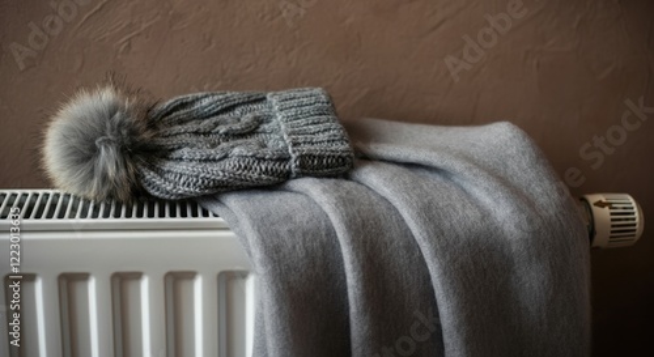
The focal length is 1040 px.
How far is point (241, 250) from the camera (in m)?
1.064
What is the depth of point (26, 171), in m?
1.299
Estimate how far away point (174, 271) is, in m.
1.070
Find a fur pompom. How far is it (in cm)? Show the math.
Position in the image: (97, 144)
Edge pixels: (79, 195), (118, 88)
Size in the image = √((118 - 79)² + (195 - 88)²) = 114 px
True size ≈ 11.9 cm
Depth = focal length × true size / size in the image = 1040 × 11.9 / 114 = 108.6 cm
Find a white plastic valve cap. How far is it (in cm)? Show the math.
Position in the image: (614, 220)
Edge pixels: (590, 195), (635, 242)
Size in the image = √((635 - 590)² + (242 - 195)²) = 65 px
True size ≈ 7.7 cm
Depth = focal length × true size / size in the image = 1040 × 7.7 / 65 = 123.2 cm
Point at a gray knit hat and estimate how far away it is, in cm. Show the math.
Position in the image: (192, 143)
Edge pixels: (43, 151), (344, 135)
Size in the image = √((344 - 43)² + (151 - 135)²) = 301 px
True size ≈ 31.6 cm
Depth = focal length × true size / size in the image = 1040 × 31.6 / 301 = 109.2 cm
